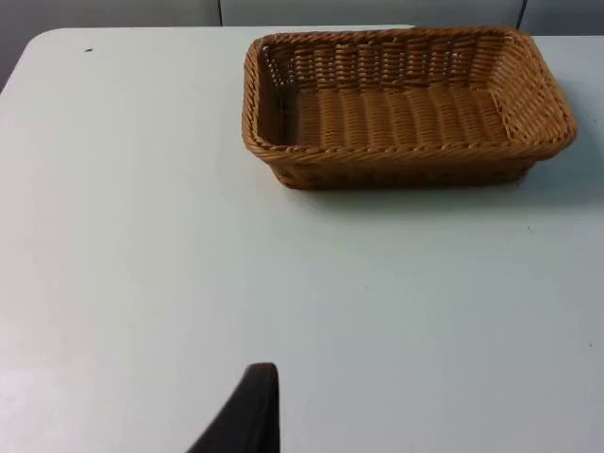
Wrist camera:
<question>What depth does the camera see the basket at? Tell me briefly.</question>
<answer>Close to 63.7cm.</answer>
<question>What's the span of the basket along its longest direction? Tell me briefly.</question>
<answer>I'd put the basket at 29.8cm.</answer>
